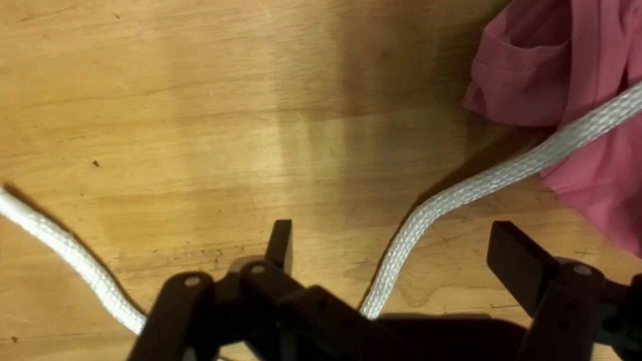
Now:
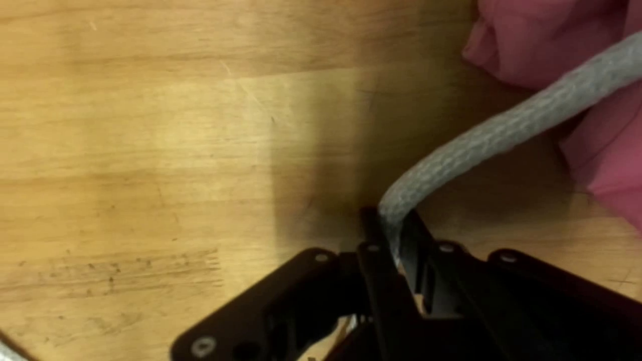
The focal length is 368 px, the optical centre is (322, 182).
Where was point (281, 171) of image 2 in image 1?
[337, 183]
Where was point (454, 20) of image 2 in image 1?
[455, 80]
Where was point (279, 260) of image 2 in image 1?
[335, 245]
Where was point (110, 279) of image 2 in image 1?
[215, 260]
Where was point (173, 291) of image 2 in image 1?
hidden
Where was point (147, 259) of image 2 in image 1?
[242, 246]
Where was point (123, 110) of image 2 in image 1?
[229, 146]
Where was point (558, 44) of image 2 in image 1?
[524, 99]
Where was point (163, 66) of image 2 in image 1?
[257, 117]
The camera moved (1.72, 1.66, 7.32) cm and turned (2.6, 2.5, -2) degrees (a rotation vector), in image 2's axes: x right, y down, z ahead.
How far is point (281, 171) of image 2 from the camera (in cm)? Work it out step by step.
Match in image 1: (337, 183)
Lens distortion: small
Without the rotation = (337, 183) rotated by (-2.6, -2.5, 2) degrees = (321, 200)
Shift in x = 321 − 281 = 40 px
Pixels from centre = 321 − 322 = -1 px
Depth = (focal length × move right − pixels from centre × move ahead) ÷ shift = (368 × 1.72 − (-1) × 7.32) ÷ 40 = (632.96 − (-7.32)) ÷ 40 = 640.28 ÷ 40 = 16.0 cm
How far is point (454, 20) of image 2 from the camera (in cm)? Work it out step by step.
Match in image 1: (455, 80)
Lens distortion: small
Without the rotation = (455, 80) rotated by (-2.6, -2.5, 2) degrees = (439, 103)
Shift in y = 103 − 20 = 83 px
Pixels from centre = 103 − 182 = -79 px
Depth = (focal length × move down − pixels from centre × move ahead) ÷ shift = (368 × 1.66 − (-79) × 7.32) ÷ 83 = (610.88 − (-578.28)) ÷ 83 = 1189.16 ÷ 83 = 14.3 cm
